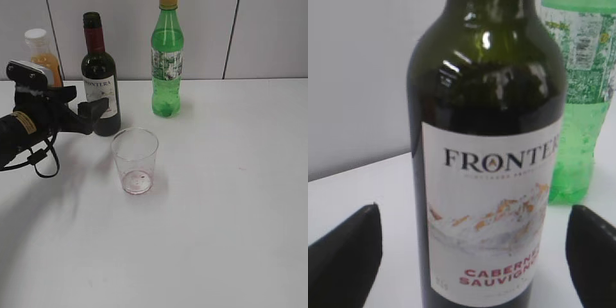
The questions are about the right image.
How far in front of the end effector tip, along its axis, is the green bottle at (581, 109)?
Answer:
11.1cm
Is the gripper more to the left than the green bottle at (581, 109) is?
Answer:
yep
